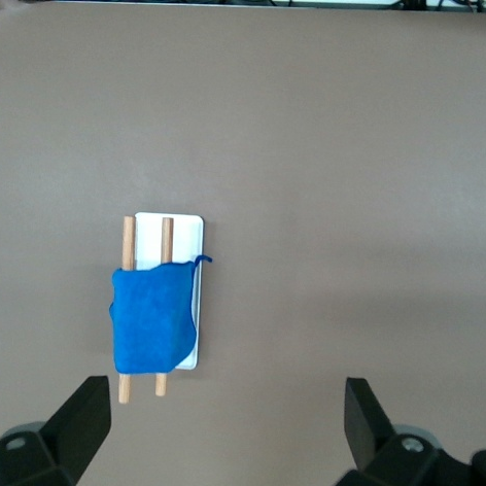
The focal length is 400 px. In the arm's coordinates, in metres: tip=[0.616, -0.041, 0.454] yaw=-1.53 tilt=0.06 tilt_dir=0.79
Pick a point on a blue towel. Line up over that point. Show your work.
Blue towel: pixel (151, 306)
Spot straight below the gripper: (258, 278)
Offset right in the picture ~ -0.133 m
Offset up in the picture ~ -0.021 m
Picture right, in the arm's axes = (cos(yaw), sin(yaw)) = (cos(-1.53), sin(-1.53)) = (0.041, -0.999)
Picture up, in the arm's axes = (-sin(yaw), cos(yaw)) = (0.999, 0.041)
Move = offset right * picture right + offset up * picture up = -0.133 * (0.041, -0.999) + (-0.021) * (0.999, 0.041) = (-0.026, 0.132) m
New position = tip + move = (0.616, -0.041) + (-0.026, 0.132) = (0.590, 0.091) m
Length of the move = sqrt((-0.026)**2 + 0.132**2) = 0.135 m
Lined up already (within 0.02 m)? 0.135 >= 0.02, so no
